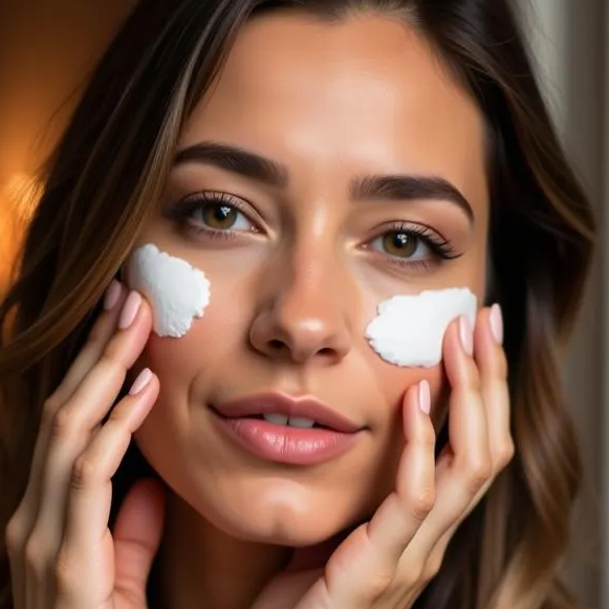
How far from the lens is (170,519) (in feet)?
4.46

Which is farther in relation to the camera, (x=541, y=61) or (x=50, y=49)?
(x=50, y=49)

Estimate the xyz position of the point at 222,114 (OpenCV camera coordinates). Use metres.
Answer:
(-0.07, -0.17, 1.18)

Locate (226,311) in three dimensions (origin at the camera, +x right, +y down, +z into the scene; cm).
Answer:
(-7, 1, 117)

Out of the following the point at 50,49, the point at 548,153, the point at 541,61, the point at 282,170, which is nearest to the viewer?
the point at 282,170

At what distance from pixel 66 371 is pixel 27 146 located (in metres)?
3.18

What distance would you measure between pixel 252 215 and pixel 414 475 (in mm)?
269

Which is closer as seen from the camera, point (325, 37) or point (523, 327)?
point (325, 37)

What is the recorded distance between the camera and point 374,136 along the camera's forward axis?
3.84ft

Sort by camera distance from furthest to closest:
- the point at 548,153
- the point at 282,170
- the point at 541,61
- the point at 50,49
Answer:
the point at 50,49, the point at 541,61, the point at 548,153, the point at 282,170

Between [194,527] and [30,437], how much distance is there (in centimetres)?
21

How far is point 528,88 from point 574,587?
40.3 inches

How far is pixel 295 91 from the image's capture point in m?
1.17

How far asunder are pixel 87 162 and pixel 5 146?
3390mm

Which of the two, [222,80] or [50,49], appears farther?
[50,49]

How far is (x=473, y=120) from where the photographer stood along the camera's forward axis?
4.27ft

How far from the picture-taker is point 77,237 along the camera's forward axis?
1.29 meters

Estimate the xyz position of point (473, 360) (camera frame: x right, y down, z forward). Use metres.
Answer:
(0.16, 0.05, 1.28)

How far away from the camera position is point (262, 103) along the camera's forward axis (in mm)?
1172

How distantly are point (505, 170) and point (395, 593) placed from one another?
0.44 m

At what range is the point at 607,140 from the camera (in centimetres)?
198

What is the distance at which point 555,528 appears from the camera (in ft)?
4.63

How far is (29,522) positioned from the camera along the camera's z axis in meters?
1.21
